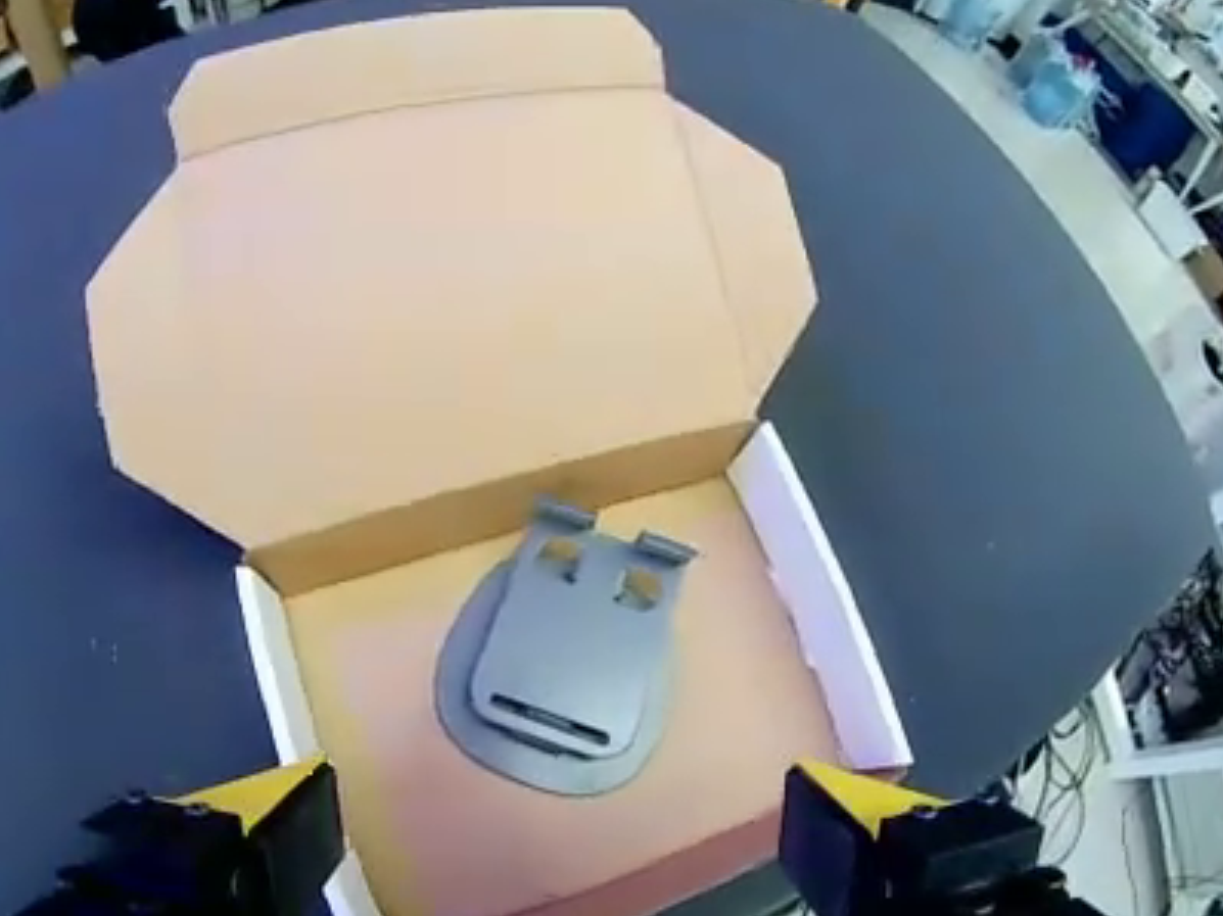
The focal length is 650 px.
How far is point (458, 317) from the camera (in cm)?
20.1
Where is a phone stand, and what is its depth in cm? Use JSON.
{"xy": [565, 675], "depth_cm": 21.1}
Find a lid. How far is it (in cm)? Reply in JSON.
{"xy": [433, 280], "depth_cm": 19.7}
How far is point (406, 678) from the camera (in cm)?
22.2
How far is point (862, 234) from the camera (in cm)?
33.9
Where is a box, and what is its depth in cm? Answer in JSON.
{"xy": [816, 626], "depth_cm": 23.0}
